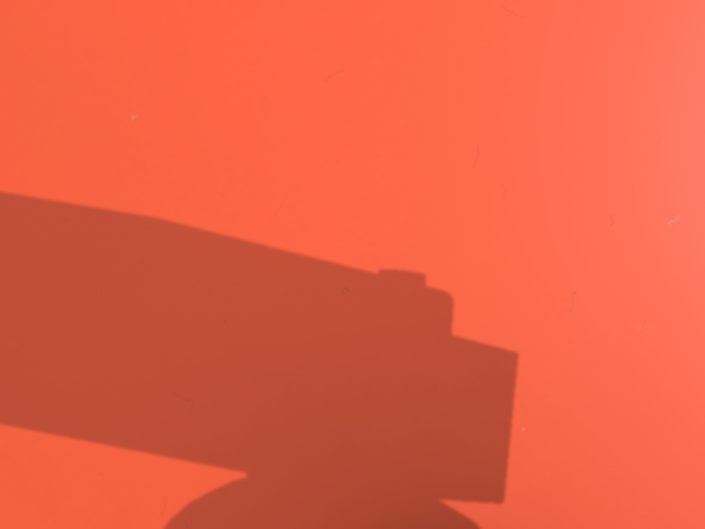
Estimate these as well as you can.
Let me know the depth of the tray seen at (281, 286). Answer in a sentence.
The distance between the lens and the tray seen at (281, 286) is 132 millimeters.
What depth would a depth sensor at the camera report for the spot at pixel (592, 298)? Answer in a sentence.
From the lens, the spot at pixel (592, 298) is about 131 millimeters away.
depth from camera for the spot at pixel (199, 344)
Answer in a sentence.
The distance between the camera and the spot at pixel (199, 344) comes out to 134 millimeters.
How far is the spot at pixel (592, 298) away from the tray seen at (281, 286)? Answer in a sentence.
From the spot at pixel (592, 298) to the tray seen at (281, 286) it is 40 millimeters.
What's the distance to the spot at pixel (481, 296) from the camera position? Answer in a sentence.
As far as I can tell, the spot at pixel (481, 296) is 131 millimeters from the camera.
